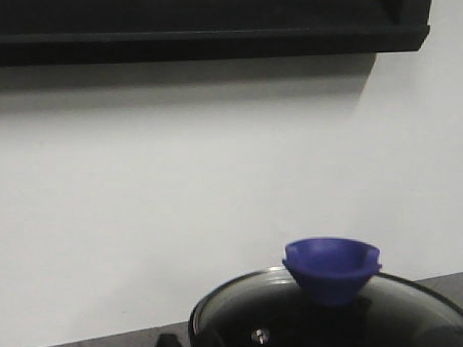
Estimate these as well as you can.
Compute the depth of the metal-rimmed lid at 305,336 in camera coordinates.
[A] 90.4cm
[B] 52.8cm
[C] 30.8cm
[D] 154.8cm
[C]

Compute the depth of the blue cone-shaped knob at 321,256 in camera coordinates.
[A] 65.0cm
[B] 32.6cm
[B]

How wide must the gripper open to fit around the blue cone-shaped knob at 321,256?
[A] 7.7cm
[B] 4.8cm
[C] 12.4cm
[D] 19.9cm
[B]

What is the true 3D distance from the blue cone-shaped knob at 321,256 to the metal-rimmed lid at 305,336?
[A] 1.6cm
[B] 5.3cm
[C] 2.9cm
[B]

